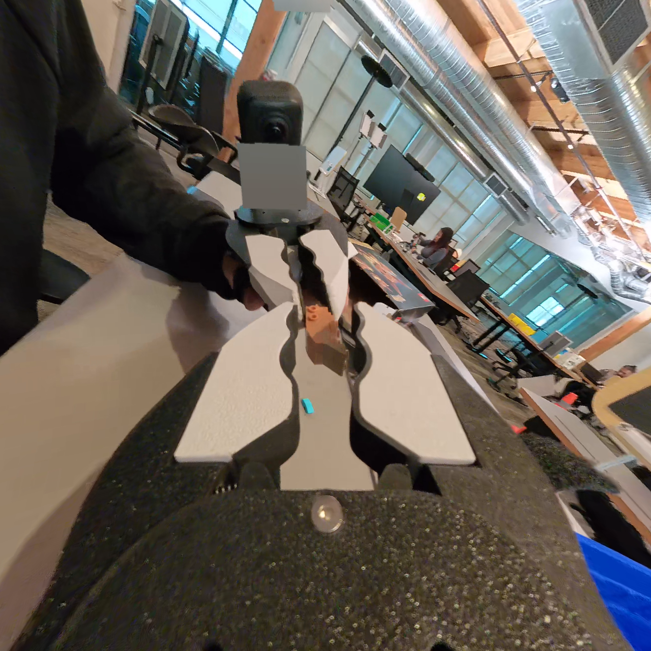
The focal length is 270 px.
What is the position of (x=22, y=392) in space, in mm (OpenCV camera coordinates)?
(-179, 40, 162)

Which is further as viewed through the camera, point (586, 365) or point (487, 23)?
point (586, 365)

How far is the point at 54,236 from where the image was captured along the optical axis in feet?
4.078

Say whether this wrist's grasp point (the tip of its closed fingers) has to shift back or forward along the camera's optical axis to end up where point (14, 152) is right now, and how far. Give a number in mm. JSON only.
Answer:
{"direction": "forward", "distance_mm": 30}

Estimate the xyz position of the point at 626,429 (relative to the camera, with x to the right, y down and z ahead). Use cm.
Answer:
(45.3, 15.7, 41.1)

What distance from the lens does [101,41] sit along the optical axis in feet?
8.081

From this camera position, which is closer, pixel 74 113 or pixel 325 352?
pixel 325 352

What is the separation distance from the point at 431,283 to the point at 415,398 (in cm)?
282.7

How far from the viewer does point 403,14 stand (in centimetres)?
329.3

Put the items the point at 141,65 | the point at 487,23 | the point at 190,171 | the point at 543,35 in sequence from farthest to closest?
the point at 487,23, the point at 543,35, the point at 141,65, the point at 190,171

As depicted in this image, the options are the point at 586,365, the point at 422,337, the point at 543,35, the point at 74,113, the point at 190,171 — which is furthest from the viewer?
the point at 586,365

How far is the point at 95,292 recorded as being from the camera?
0.241 meters

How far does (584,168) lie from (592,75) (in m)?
2.624

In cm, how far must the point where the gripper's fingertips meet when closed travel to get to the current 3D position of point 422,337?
60.8

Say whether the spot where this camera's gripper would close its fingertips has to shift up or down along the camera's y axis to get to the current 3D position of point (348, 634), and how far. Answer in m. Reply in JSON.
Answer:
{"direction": "down", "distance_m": 0.052}

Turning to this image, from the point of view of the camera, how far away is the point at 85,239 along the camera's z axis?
1336mm

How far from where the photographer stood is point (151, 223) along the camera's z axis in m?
0.301

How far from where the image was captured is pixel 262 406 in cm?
7.5

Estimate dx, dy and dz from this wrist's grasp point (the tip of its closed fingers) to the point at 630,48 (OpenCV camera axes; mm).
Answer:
(2133, -1927, 1766)

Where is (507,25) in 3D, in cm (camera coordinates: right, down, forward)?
(210.0, -346.5, 316.0)

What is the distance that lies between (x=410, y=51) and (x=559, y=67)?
7.650 feet

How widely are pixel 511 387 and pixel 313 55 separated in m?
6.576

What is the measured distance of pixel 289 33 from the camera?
14.504 ft

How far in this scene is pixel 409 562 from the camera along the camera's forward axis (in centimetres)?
4.4

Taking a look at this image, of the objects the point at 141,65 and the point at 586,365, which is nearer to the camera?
the point at 141,65

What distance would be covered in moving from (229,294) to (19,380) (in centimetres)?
18.1

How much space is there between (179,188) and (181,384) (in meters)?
0.324
